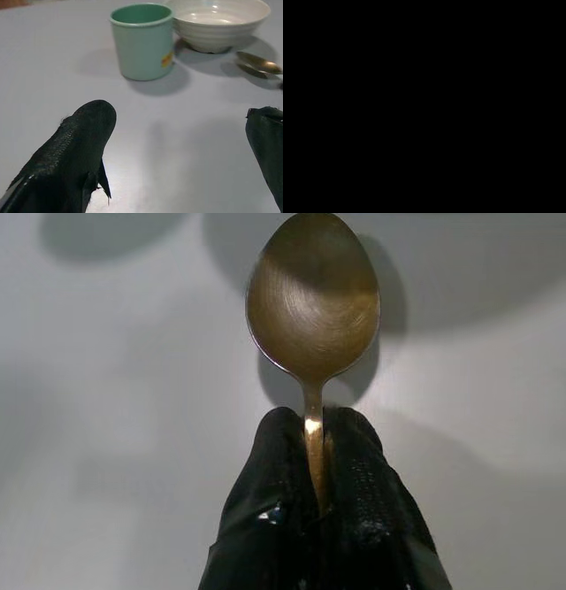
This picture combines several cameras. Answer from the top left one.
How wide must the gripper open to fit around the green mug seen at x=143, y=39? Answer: roughly 3.2 inches
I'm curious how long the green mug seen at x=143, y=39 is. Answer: I make the green mug seen at x=143, y=39 about 4.5 inches.
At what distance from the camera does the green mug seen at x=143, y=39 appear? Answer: It's 10.4 inches away.
